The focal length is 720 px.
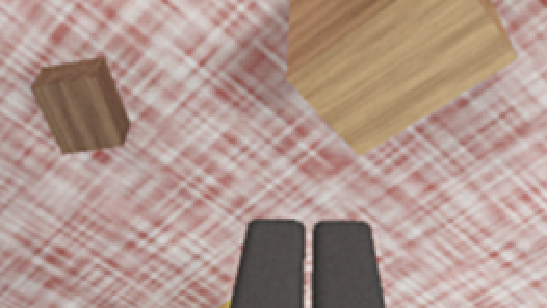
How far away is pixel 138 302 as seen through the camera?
1.466ft

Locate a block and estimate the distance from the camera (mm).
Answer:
(394, 36), 254 mm

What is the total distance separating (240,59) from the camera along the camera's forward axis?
0.34 m

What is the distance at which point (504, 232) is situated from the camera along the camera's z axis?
401 millimetres

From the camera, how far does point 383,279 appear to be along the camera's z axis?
1.400 feet

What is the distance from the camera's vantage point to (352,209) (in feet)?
1.29
